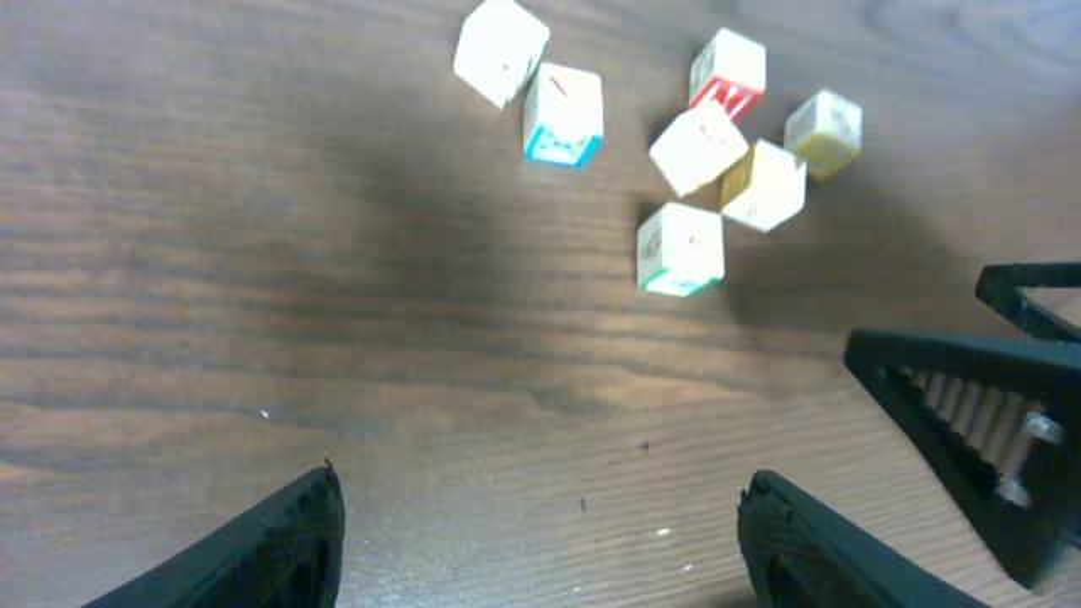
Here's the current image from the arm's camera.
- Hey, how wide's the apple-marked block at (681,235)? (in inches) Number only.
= 1.5
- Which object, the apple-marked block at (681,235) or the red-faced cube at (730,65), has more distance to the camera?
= red-faced cube
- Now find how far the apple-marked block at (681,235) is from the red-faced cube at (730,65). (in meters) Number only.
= 0.112
